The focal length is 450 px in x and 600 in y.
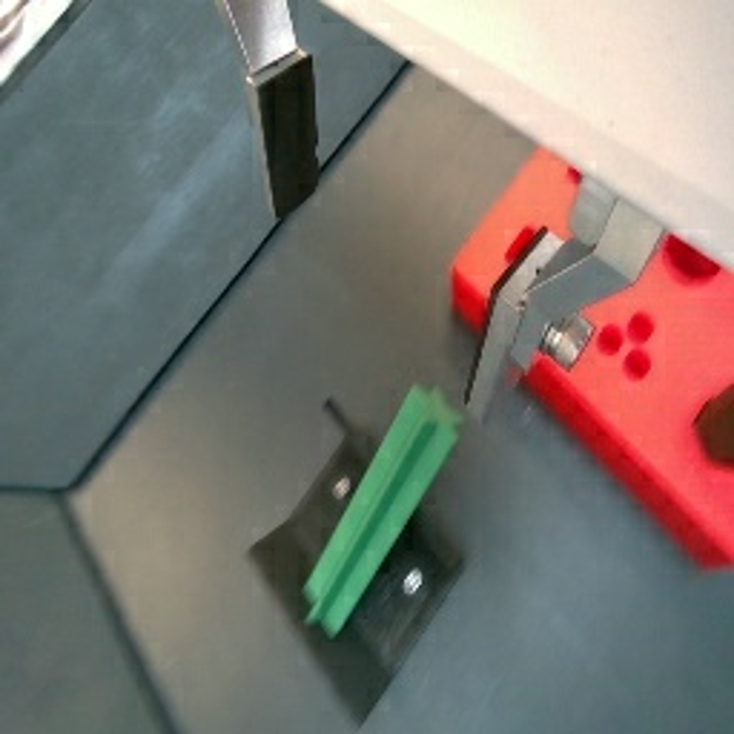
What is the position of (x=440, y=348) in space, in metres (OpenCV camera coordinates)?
(0.069, -0.012, 0.378)

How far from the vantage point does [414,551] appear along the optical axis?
1.095 ft

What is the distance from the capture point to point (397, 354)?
0.385 meters

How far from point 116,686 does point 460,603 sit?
10.61 inches

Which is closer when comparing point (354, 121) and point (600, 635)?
point (600, 635)

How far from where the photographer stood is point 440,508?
1.132 ft

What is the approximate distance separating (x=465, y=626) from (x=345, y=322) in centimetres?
20.9

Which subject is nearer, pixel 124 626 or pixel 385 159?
pixel 124 626

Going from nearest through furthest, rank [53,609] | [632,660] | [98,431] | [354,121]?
1. [632,660]
2. [53,609]
3. [98,431]
4. [354,121]

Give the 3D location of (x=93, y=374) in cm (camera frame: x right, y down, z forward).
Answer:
(-24.2, 0.5, 40.5)

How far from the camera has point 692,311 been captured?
0.968 ft

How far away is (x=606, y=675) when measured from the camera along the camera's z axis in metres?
0.295

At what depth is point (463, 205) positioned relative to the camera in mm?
408

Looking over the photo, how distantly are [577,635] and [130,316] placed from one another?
0.412 m

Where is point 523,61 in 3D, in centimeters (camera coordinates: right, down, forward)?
(3.0, -4.2, 8.2)

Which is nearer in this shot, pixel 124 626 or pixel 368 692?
pixel 368 692

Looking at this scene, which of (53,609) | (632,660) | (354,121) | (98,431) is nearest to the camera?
(632,660)

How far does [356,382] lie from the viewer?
386 millimetres

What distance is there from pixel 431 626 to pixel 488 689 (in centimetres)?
4.8

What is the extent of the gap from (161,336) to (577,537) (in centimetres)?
37.4

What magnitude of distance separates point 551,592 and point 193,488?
0.968 ft

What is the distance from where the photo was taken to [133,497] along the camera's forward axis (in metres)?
0.403

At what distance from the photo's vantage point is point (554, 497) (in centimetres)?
33.0
